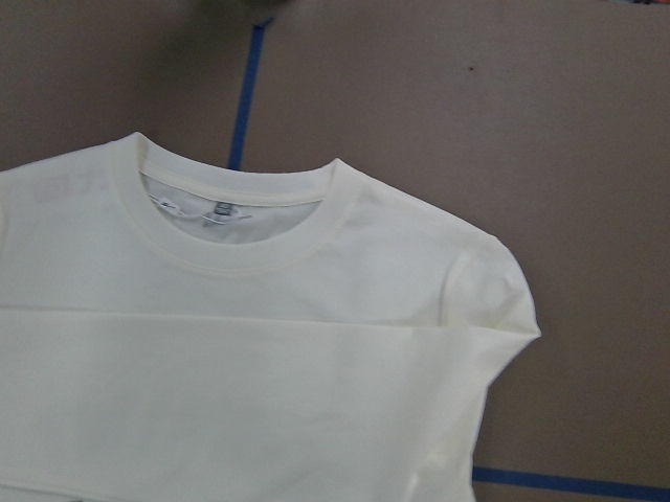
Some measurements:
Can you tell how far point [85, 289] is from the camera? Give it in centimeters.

around 37.5 cm

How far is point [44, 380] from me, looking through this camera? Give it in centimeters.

around 36.1 cm

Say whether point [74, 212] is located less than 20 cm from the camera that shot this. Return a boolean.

false

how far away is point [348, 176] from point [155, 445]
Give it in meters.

around 0.249 m

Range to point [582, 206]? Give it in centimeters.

around 38.6 cm

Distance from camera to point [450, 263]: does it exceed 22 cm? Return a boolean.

true

